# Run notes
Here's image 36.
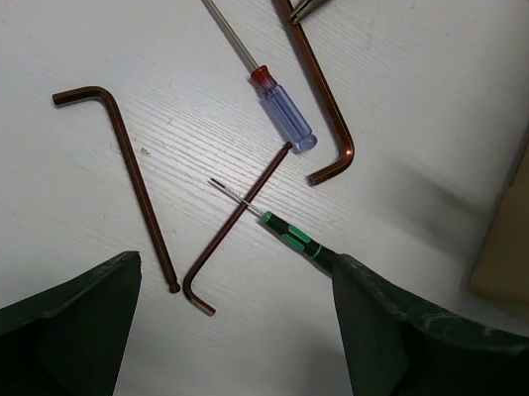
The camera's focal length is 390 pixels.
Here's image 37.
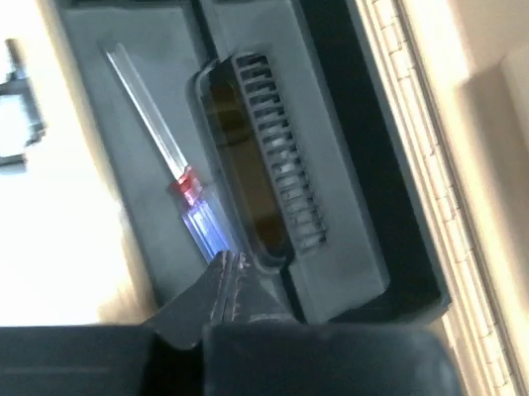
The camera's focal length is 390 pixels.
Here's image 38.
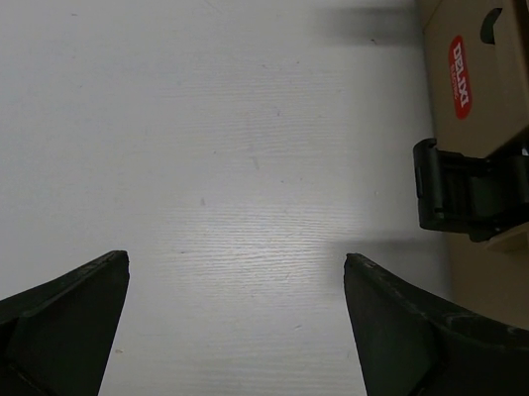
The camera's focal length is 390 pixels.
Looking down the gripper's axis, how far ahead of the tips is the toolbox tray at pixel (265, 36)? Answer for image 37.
20.3 centimeters.

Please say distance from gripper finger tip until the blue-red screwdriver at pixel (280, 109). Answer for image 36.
18.5 centimeters.

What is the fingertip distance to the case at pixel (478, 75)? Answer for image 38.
26.4 centimeters.

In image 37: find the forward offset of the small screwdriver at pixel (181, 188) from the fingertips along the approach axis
8.2 centimeters.

